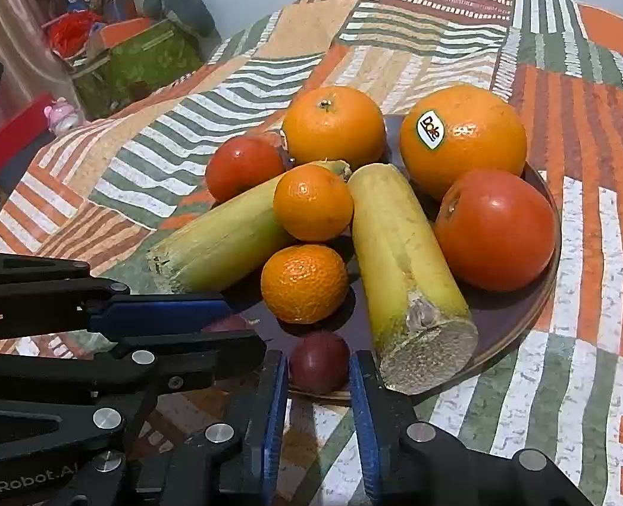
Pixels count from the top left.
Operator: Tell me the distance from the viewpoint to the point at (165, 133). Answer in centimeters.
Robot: around 34.2 cm
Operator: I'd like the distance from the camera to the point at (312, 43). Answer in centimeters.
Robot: around 41.4 cm
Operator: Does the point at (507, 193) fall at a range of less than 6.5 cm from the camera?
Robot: no
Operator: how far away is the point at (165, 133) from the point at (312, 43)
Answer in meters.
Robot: around 0.219 m
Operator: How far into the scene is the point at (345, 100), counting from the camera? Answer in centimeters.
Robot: around 20.4 cm
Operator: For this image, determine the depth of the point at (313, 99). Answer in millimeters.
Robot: around 211 mm
